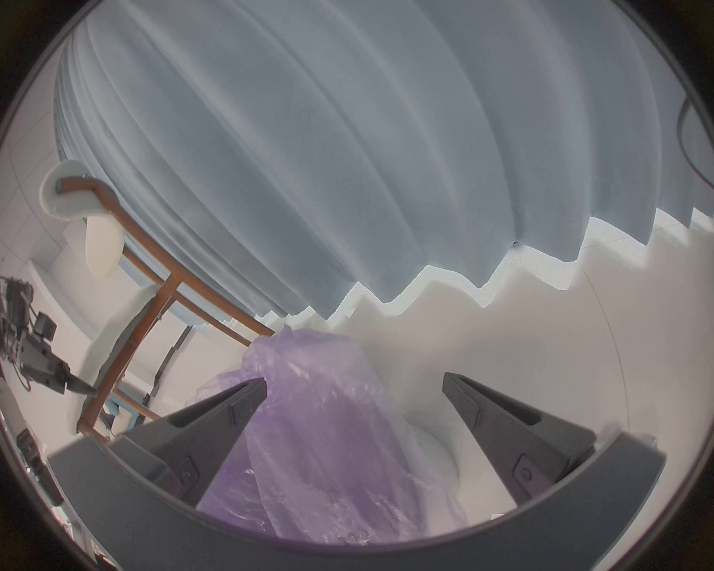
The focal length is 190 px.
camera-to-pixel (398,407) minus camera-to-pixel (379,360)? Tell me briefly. Estimated -8.9 centimetres.
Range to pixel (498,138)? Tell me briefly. Pixel (498,138) sits about 19.6 centimetres away.
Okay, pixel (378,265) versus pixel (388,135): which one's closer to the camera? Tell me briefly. I'd say pixel (388,135).
